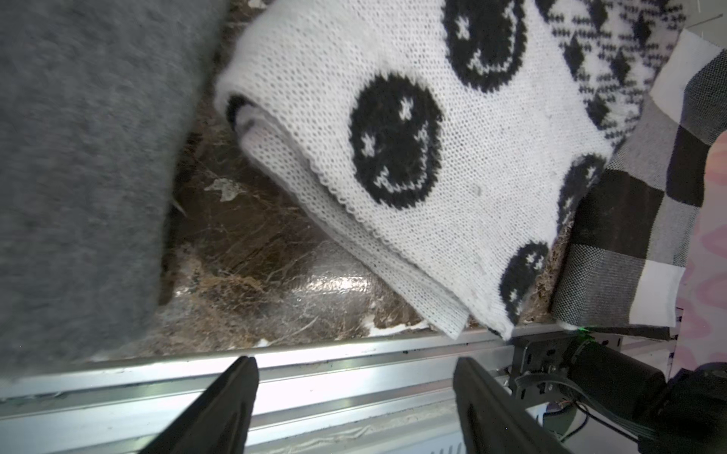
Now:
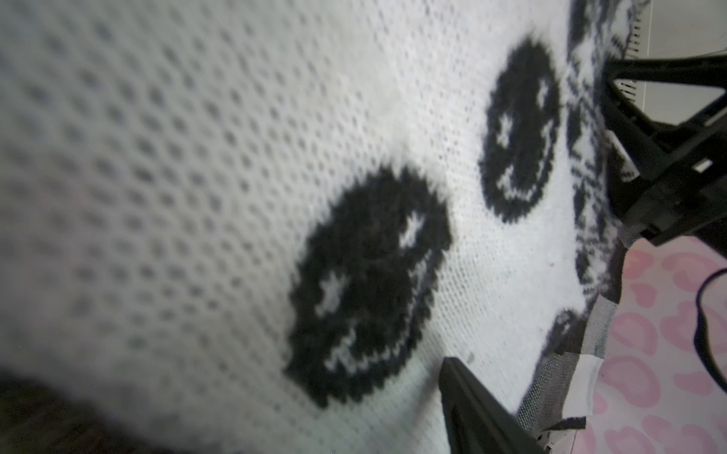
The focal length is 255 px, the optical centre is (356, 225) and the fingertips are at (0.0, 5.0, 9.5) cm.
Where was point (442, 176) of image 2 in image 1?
[420, 73]
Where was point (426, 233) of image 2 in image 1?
[418, 110]
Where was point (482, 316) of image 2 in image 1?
[486, 164]
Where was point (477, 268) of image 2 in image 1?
[470, 130]
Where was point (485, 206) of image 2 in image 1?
[462, 84]
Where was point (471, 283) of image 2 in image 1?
[467, 141]
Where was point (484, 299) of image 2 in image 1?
[483, 151]
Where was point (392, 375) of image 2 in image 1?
[420, 200]
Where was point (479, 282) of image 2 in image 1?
[475, 139]
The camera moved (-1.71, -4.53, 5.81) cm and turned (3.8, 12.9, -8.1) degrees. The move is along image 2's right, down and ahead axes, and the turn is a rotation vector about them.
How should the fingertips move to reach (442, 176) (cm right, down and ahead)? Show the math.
Match in image 1: (420, 73)
Lens distortion: small, but non-square pixels can throw off triangulation
Depth ~ 7.8 cm
Right of the camera = (x - centre x) * depth / focal length = (442 - 356) * 7.8 / 255 = 2.6 cm
Down from the camera = (y - centre y) * depth / focal length = (176 - 225) * 7.8 / 255 = -1.5 cm
From the fingertips = (right, down, depth) - fingertips = (2.6, -1.5, 7.8) - (0.0, 5.0, 9.5) = (2.6, -6.5, -1.7) cm
Would closing now pinch that exact spot? no
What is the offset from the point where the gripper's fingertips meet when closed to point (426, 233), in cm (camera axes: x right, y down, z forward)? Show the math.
Match in image 1: (418, 110)
Lens distortion: small, but non-square pixels can throw off triangulation
Depth ~ 7.9 cm
Right of the camera = (x - centre x) * depth / focal length = (426 - 356) * 7.9 / 255 = 2.2 cm
Down from the camera = (y - centre y) * depth / focal length = (233 - 225) * 7.9 / 255 = 0.2 cm
From the fingertips = (right, down, depth) - fingertips = (2.2, 0.2, 7.9) - (0.0, 5.0, 9.5) = (2.2, -4.8, -1.6) cm
Would closing now pinch that exact spot? no
